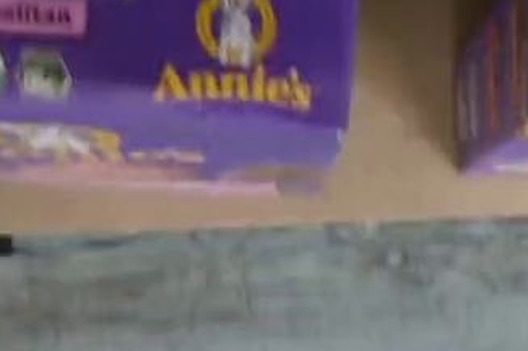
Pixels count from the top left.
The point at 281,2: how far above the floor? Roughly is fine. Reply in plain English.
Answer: Relative to the floor, the height of the point at 281,2 is 27 cm.
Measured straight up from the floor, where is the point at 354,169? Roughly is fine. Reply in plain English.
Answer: Measured up from the floor, the point at 354,169 is at 7 cm.
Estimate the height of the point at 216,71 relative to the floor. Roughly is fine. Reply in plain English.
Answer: Measured up from the floor, the point at 216,71 is at 27 cm.
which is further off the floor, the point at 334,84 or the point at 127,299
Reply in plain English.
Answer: Of the point at 334,84 and the point at 127,299, the point at 334,84 is higher.
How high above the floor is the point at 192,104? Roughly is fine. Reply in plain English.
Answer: The point at 192,104 is 27 cm above the floor.
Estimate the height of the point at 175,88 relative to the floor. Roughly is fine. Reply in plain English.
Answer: The point at 175,88 is 27 cm above the floor.
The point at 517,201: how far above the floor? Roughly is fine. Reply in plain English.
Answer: The point at 517,201 is 7 cm above the floor.
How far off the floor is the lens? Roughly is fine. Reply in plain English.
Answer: The camera is 47 cm above the floor.
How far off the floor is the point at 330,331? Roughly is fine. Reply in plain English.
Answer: Measured up from the floor, the point at 330,331 is at 0 cm.
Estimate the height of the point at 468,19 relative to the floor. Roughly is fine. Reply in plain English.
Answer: The point at 468,19 is 7 cm above the floor.
